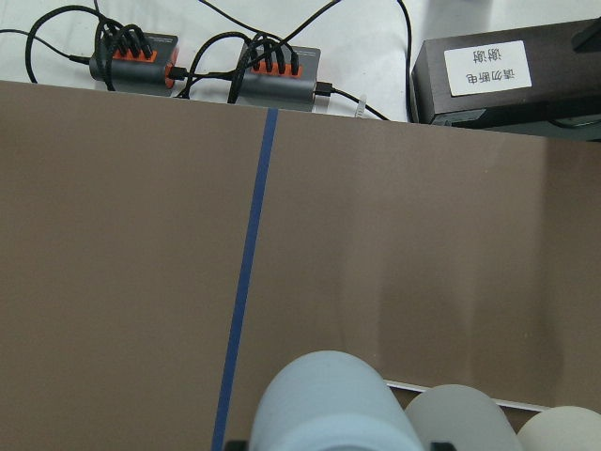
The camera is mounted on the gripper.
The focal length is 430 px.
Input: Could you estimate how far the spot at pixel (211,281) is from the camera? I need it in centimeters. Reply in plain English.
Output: That's 39.6 cm.
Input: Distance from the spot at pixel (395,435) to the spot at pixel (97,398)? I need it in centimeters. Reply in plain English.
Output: Roughly 34.3 cm.
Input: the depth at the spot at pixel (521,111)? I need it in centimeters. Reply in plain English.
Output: Maybe 44.7 cm.
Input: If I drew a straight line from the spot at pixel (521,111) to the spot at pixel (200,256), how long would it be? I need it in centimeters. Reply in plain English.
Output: Roughly 35.5 cm.
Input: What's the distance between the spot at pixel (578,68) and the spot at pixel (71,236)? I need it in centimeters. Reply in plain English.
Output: Just about 52.4 cm.
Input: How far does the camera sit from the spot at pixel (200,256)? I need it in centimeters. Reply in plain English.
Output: About 40.0 cm from the camera.
